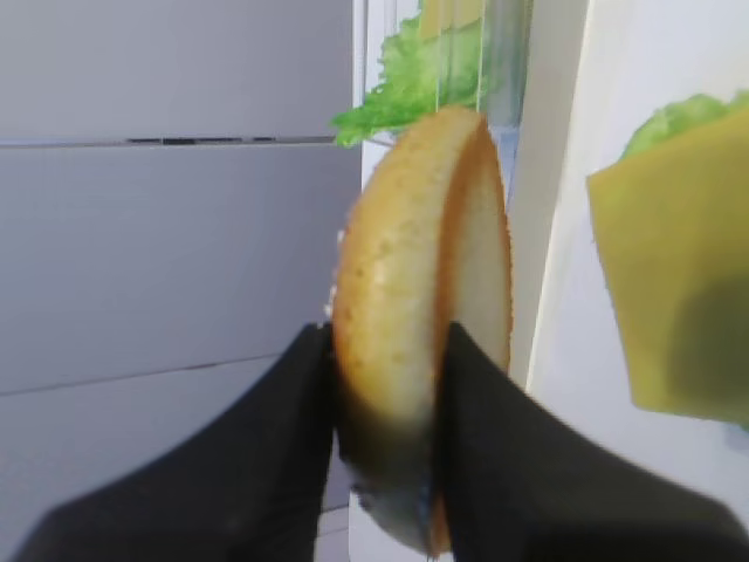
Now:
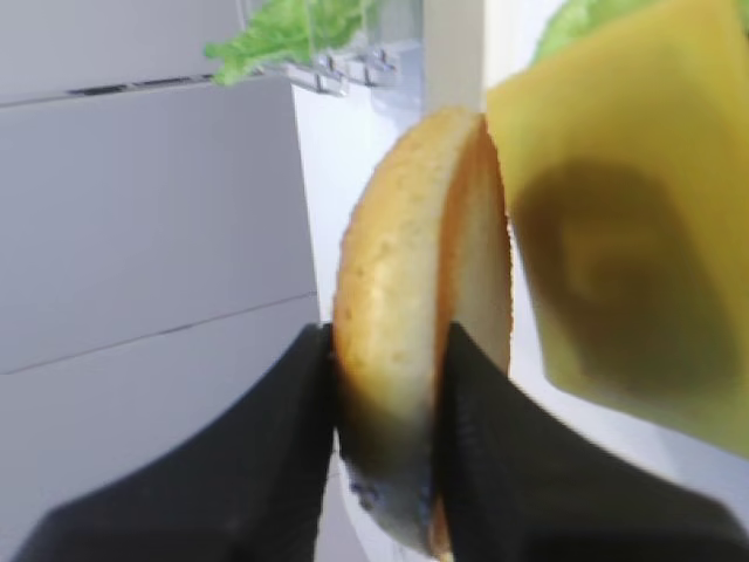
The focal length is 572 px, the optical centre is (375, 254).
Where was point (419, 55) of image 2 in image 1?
[515, 139]
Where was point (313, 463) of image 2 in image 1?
on the gripper
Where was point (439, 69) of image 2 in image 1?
[532, 150]
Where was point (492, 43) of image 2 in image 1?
[578, 133]
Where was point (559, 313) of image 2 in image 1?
[650, 343]
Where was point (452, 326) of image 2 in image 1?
on the gripper
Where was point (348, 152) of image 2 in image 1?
hidden
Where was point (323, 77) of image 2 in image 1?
hidden
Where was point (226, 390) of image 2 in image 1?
hidden
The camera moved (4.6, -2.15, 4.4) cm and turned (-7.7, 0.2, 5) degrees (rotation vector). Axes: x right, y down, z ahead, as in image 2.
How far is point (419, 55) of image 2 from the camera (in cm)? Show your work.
In image 1: (515, 139)
Lens distortion: small
With the camera's turn undone = (515, 139) rotated by (7.7, -0.2, -5) degrees = (504, 44)
Shift in x = 504 - 419 = 85 px
Pixels from centre = 504 - 375 = 129 px
Depth = (focal length * move right - pixels from centre * move ahead) / shift = (572 * 4.6 - 129 * 4.4) / 85 = (2631.2 - 567.6) / 85 = 2063.6 / 85 = 24.3 cm
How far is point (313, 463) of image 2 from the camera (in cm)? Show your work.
In image 1: it moves with the camera, so can't triangulate
Estimated depth ≈ 9.3 cm
